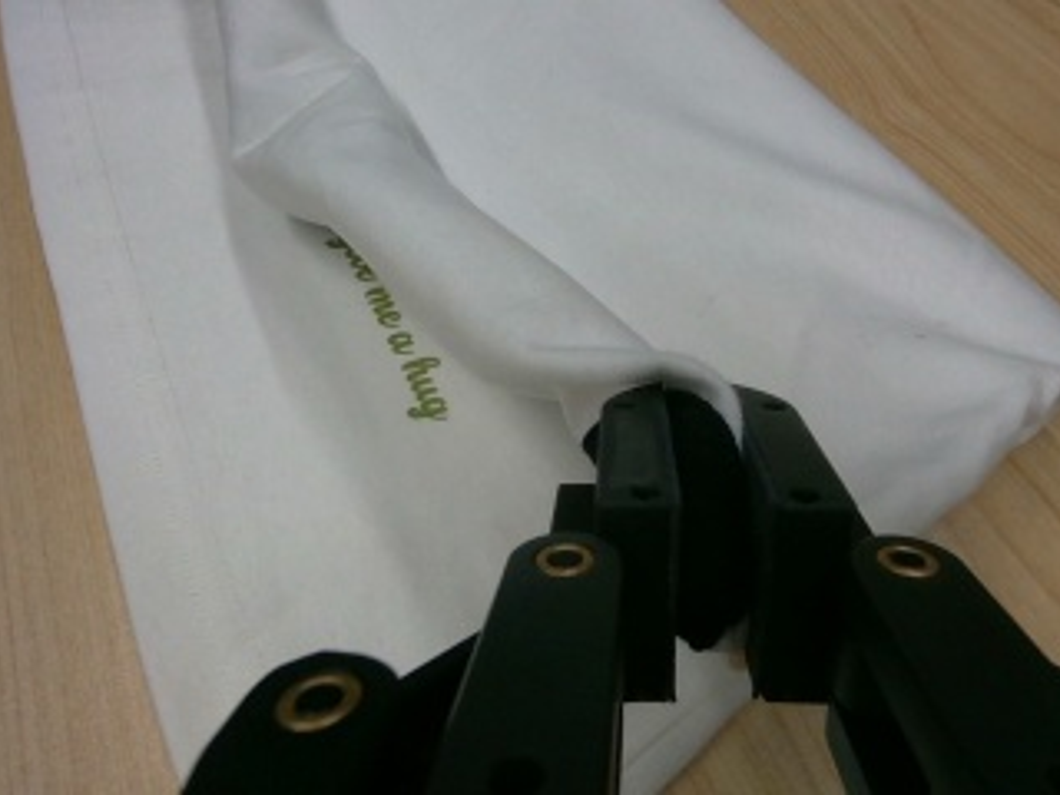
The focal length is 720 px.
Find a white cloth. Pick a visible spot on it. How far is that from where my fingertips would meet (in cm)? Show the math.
Where the fingertips would meet: at (681, 452), depth ≈ 11.2 cm
White cloth: at (329, 468), depth ≈ 15.8 cm
Forward = object depth − fingertip depth = 15.8 − 11.2 = 4.6 cm
Right of the fingertips ≈ -7.4 cm
Down from the fingertips ≈ 0.7 cm
Total distance = √(forward² + right² + down²) = √(4.6² + (-7.4)² + 0.7²) = 8.7 cm
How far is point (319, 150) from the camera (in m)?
0.164
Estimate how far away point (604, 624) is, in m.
0.062
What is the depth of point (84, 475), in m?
0.156
